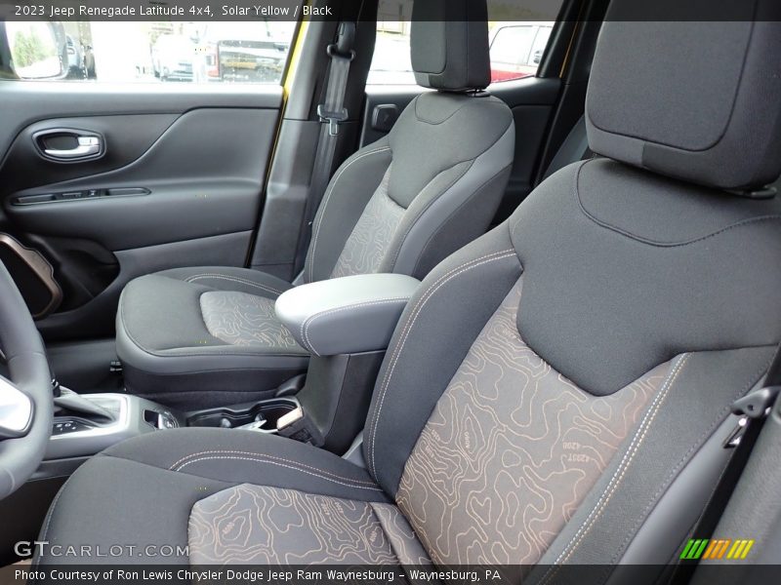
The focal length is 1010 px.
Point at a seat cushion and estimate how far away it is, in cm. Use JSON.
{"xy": [228, 505], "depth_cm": 128.9}
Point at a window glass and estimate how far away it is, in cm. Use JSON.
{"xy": [174, 51], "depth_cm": 204.1}
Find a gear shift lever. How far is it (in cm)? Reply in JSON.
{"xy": [80, 406], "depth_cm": 147.7}
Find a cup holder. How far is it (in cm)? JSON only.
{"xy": [245, 415], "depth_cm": 169.8}
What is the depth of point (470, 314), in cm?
132.3
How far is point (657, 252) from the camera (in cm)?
115.2
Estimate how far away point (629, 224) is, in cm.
118.7
